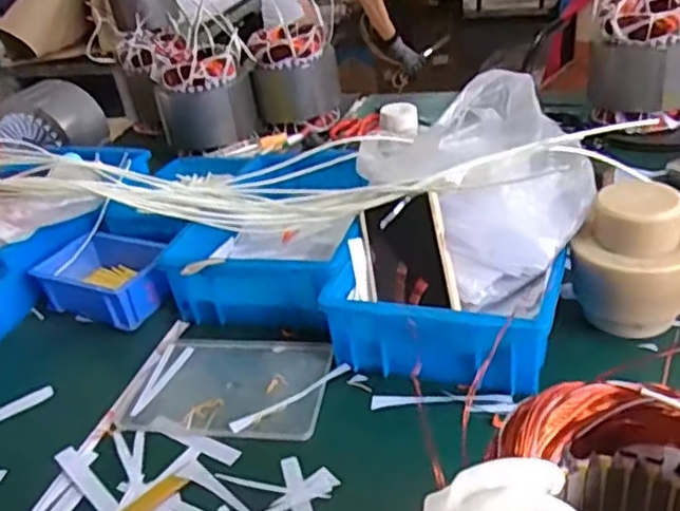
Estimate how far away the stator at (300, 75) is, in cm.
119.2
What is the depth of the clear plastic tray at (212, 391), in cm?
64.4
